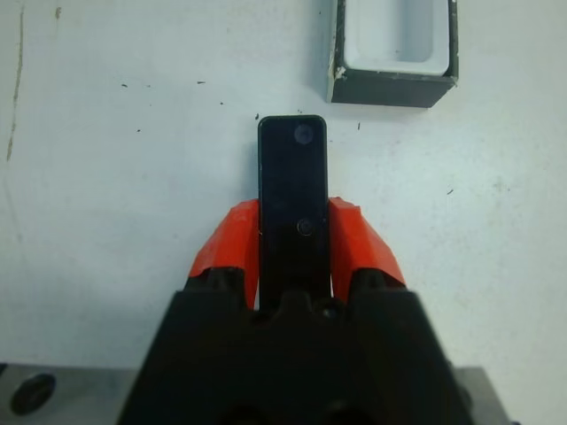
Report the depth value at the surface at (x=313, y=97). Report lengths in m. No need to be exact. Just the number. 0.12
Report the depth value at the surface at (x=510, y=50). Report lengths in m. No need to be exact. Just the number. 0.12
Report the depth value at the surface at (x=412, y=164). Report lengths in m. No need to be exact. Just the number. 0.12
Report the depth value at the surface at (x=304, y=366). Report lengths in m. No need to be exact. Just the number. 0.05
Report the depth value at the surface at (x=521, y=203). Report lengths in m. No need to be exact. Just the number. 0.12
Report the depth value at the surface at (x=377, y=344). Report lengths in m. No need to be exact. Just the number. 0.05
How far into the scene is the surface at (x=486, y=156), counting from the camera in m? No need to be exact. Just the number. 0.12
